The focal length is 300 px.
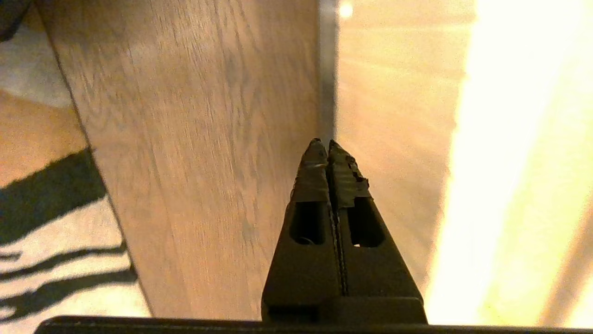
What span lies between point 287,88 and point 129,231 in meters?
0.382

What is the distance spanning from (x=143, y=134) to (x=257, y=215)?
25.3 centimetres

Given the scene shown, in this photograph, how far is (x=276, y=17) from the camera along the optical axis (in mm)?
472

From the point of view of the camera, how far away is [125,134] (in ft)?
1.557

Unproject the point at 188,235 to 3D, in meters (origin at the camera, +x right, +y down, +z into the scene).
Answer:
(-0.212, 0.129, 0.573)

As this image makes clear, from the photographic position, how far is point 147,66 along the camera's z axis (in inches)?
17.68

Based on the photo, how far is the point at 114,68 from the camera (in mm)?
437

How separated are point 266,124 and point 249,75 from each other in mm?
87

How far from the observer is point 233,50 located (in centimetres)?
47.3

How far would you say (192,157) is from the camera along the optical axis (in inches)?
20.37

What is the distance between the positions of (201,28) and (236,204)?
0.309m

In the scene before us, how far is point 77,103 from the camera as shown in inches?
17.16

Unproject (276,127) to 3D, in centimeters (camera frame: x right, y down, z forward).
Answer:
(-3.9, -7.4, 53.7)

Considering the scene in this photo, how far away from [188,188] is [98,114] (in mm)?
181

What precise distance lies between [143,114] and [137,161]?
8.2cm

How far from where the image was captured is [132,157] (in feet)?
1.611

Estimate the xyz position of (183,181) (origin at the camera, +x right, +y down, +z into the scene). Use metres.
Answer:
(-0.205, 0.022, 0.529)

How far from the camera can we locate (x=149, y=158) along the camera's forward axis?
49.9 cm
